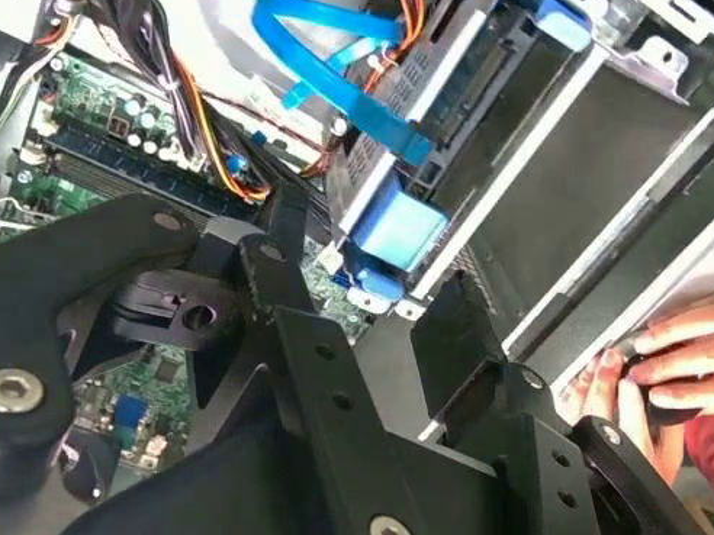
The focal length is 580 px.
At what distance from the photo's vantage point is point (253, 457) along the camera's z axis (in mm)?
71

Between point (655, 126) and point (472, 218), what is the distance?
0.083 metres

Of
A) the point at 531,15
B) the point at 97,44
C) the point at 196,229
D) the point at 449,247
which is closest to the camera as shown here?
the point at 196,229

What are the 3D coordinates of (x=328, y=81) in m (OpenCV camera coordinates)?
(-0.008, -0.051, 0.159)

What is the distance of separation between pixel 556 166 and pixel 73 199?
274 mm

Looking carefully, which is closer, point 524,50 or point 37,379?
point 37,379

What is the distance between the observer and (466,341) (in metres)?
0.131

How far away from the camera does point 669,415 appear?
1.433ft

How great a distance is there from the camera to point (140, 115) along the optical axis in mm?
317

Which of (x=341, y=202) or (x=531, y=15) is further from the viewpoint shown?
(x=341, y=202)

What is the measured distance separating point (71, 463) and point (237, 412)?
0.325 metres

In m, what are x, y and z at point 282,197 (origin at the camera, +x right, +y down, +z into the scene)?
(-0.018, -0.017, 0.142)

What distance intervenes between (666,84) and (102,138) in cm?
27.4

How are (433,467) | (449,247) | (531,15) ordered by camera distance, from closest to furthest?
(433,467), (531,15), (449,247)

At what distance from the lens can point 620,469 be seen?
0.347 ft

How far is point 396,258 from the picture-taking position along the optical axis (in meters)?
0.218

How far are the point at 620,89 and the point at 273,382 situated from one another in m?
0.240

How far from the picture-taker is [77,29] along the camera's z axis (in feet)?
0.976

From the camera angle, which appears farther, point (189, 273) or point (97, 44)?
point (97, 44)

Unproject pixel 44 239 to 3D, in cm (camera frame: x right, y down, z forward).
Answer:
(-4.6, -0.4, 8.3)

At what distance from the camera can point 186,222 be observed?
0.106 meters

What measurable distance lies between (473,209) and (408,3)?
0.282 ft

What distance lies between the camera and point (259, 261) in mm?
107
